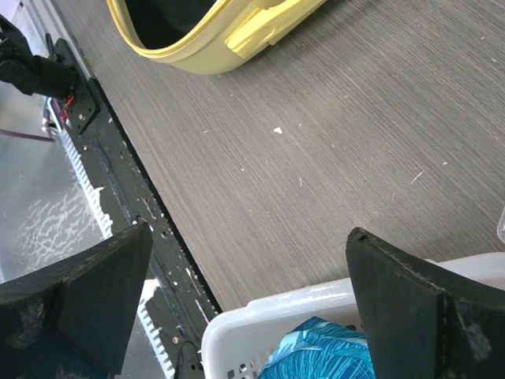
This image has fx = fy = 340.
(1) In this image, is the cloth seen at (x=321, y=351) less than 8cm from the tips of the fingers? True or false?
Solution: false
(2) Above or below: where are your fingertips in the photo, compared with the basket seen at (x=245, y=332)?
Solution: The fingertips appear above the basket seen at (x=245, y=332) in the photo.
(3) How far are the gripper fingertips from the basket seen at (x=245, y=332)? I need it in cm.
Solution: The gap is 17.4cm.
